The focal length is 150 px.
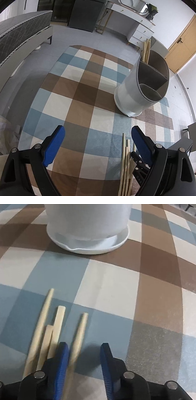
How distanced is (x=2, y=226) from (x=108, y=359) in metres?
0.285

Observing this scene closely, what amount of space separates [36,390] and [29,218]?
0.275 meters

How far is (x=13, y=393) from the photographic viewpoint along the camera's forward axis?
2.30 inches

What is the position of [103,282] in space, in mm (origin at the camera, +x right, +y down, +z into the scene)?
(6, -21, 160)

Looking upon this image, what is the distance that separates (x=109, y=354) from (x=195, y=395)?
12.2 centimetres

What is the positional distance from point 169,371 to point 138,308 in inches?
2.96

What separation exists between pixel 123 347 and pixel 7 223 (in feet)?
0.946

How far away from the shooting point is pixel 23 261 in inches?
6.53

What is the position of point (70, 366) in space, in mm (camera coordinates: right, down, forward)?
(-24, 57, 117)

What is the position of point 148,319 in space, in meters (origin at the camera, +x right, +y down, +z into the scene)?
(0.053, 0.017, 0.145)

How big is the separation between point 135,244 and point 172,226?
139 millimetres

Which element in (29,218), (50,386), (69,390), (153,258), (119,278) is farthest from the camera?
(29,218)

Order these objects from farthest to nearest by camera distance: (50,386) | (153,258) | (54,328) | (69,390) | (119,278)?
1. (153,258)
2. (119,278)
3. (54,328)
4. (69,390)
5. (50,386)

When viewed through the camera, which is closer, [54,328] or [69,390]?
[69,390]

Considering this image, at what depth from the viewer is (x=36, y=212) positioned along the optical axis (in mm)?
229

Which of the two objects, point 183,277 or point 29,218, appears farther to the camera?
point 29,218

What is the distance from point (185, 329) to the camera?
5.68 inches

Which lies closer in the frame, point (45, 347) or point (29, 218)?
point (45, 347)

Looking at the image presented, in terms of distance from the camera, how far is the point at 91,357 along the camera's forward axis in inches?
4.82

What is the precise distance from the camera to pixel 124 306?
149mm

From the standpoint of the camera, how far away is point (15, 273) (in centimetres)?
15.6

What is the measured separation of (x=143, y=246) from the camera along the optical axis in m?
0.199

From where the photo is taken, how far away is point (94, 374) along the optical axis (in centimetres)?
11.6
